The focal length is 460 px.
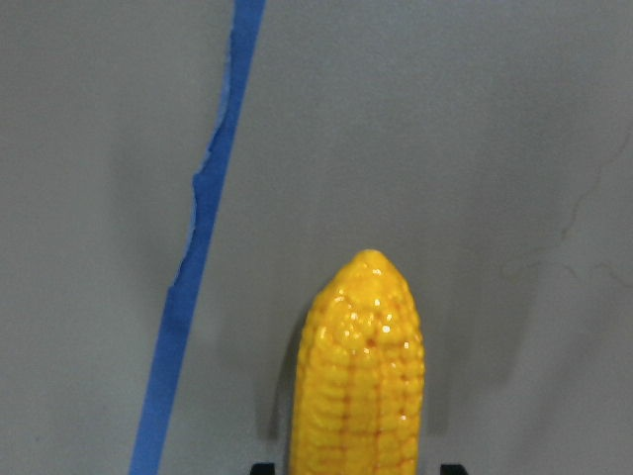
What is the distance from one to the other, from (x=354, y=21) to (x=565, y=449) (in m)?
0.17

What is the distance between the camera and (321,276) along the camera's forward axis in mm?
155

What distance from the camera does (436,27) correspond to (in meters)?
0.14

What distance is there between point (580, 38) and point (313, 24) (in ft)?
0.28

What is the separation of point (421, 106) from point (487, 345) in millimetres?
86

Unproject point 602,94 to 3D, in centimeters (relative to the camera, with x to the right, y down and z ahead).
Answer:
(9.3, -4.6, 14.8)

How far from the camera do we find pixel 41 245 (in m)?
0.15

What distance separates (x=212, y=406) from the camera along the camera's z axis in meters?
0.16

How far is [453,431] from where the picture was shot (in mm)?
167

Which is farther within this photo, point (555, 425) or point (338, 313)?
point (555, 425)

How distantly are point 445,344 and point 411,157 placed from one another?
6.7 cm

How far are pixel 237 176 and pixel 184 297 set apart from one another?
4.5cm

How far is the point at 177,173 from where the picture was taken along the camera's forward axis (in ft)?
0.49

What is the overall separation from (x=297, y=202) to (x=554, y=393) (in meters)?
0.12

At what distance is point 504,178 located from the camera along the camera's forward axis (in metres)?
0.15

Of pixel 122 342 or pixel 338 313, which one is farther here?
pixel 122 342

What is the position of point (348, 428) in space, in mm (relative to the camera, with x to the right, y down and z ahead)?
(9, 56, 133)

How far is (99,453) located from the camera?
0.17m

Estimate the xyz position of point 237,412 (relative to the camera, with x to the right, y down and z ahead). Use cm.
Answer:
(-2.8, 6.3, 16.3)

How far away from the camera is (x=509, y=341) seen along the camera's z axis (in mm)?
162
